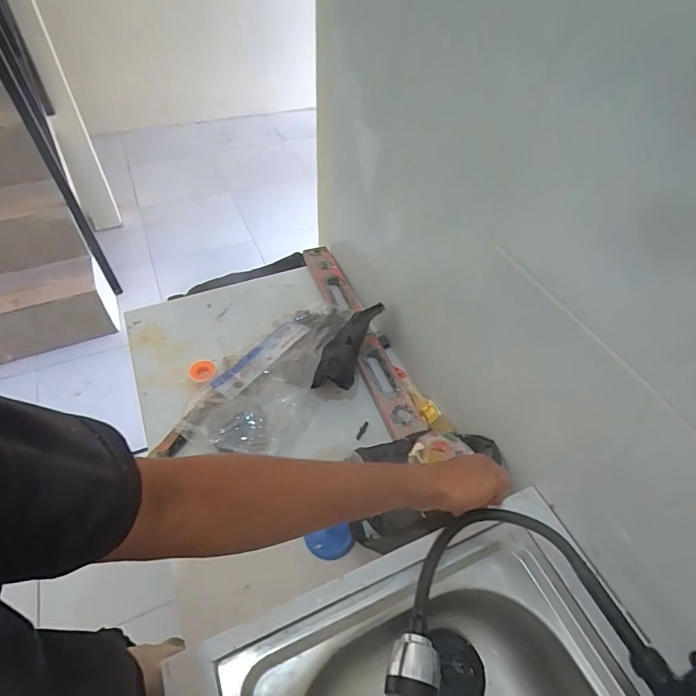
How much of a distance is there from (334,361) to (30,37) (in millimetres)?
1831

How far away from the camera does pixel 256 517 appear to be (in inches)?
15.04

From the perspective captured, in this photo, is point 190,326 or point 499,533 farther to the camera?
point 190,326

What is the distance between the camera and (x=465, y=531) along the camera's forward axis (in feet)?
1.85

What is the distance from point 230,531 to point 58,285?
167.6cm

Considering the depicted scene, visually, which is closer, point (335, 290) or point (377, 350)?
point (377, 350)

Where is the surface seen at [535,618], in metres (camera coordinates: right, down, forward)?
(0.222, 0.320, 0.523)

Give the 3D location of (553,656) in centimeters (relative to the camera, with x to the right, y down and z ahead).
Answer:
(23.9, 35.9, 51.5)

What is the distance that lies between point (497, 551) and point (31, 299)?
1.77 metres

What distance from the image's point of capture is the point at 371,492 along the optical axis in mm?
430

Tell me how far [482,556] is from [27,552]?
0.48 meters

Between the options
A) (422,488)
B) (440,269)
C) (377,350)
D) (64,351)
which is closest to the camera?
(422,488)

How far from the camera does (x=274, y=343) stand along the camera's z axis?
0.86m

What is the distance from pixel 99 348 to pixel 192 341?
3.419ft

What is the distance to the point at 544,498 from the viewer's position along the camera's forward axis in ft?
1.98

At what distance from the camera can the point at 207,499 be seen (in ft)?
1.19

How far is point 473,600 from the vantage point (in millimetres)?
545

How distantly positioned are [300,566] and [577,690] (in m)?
0.38

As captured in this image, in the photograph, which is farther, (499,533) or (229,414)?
(229,414)

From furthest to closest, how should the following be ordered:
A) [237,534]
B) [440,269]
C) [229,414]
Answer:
[440,269] → [229,414] → [237,534]

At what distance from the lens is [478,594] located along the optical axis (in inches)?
21.32

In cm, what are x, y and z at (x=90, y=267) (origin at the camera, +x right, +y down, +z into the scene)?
(-104.2, -32.6, 178.8)

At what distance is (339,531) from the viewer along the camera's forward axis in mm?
663
